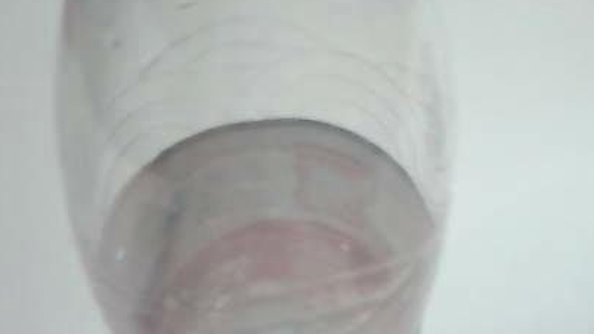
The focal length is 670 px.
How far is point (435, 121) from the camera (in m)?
0.343
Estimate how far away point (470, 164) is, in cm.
32.3
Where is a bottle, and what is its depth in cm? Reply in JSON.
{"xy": [251, 90], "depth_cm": 34.4}
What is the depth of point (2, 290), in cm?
26.0
